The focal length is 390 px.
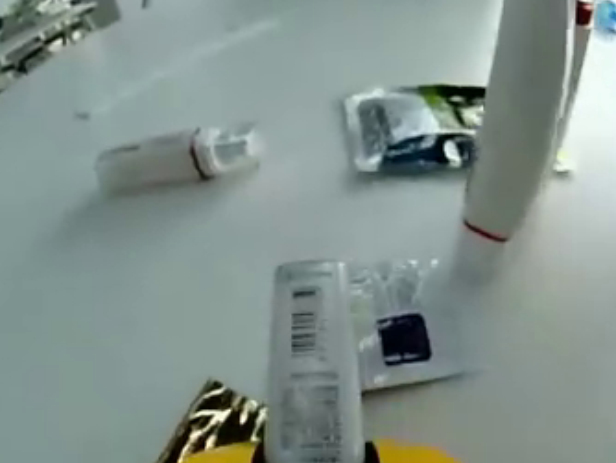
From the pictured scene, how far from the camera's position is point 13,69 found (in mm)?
2771

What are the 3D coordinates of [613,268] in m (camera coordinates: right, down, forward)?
(0.172, 0.015, 0.171)

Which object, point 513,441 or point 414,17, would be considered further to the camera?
point 414,17

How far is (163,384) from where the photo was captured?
0.16 m

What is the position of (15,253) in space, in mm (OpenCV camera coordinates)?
(-226, 10, 241)

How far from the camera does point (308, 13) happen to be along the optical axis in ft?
1.73

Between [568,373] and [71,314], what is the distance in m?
0.26

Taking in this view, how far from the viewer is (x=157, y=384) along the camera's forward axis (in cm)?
15.9

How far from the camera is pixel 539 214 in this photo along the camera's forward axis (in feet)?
0.67

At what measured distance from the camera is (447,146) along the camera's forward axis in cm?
24.7

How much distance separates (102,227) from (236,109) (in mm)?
152

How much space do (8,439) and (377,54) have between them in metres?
0.45

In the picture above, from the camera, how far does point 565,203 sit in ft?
0.68

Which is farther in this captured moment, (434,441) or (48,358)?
(48,358)

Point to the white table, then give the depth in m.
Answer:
(4, 358), 0.176 m

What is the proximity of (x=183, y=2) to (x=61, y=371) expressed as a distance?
0.91 m

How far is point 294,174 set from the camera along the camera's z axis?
0.815 ft

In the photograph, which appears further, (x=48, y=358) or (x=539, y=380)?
(x=48, y=358)
